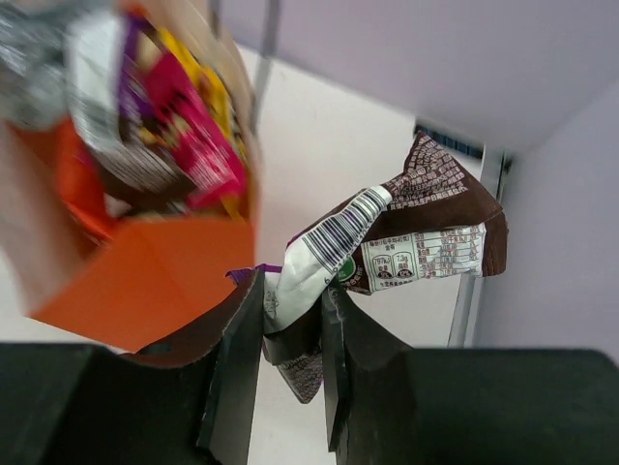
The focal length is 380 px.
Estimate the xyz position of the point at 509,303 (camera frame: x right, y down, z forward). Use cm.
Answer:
(24.2, 7.9, 45.6)

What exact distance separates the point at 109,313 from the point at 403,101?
504mm

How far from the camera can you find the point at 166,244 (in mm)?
184

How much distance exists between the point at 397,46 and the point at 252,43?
218 mm

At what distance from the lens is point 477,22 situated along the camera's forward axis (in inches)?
17.03

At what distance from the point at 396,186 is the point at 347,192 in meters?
0.36

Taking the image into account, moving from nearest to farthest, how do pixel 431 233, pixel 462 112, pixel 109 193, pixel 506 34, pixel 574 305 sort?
pixel 431 233 < pixel 109 193 < pixel 574 305 < pixel 506 34 < pixel 462 112

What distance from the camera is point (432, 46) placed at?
0.47m

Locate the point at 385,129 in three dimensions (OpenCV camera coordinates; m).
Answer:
(0.110, -0.159, 0.551)

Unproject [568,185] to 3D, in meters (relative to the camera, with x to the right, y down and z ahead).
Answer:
(0.300, -0.061, 0.435)

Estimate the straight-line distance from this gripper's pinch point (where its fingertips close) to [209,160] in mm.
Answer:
94

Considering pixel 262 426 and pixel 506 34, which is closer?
pixel 262 426

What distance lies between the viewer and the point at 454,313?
18.36 inches

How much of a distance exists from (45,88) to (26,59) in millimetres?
18

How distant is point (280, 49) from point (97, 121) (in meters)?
0.44

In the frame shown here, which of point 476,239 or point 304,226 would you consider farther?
point 304,226

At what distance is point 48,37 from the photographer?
0.719 feet

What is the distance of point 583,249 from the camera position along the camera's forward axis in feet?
1.23

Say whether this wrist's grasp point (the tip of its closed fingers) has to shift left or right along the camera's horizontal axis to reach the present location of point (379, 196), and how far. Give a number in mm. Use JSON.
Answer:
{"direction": "right", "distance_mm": 31}

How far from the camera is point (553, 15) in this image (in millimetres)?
401

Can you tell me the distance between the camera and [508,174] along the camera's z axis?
57.8 cm

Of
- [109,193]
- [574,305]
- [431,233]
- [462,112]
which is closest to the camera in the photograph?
[431,233]

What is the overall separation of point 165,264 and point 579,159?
1.529ft

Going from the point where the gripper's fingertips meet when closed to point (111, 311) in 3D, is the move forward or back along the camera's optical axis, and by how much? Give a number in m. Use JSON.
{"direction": "forward", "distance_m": 0.048}

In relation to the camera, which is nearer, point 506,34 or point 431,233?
point 431,233

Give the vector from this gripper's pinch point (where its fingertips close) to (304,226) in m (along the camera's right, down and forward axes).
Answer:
(-0.001, -0.032, 0.324)

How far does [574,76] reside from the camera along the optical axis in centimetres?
44.7
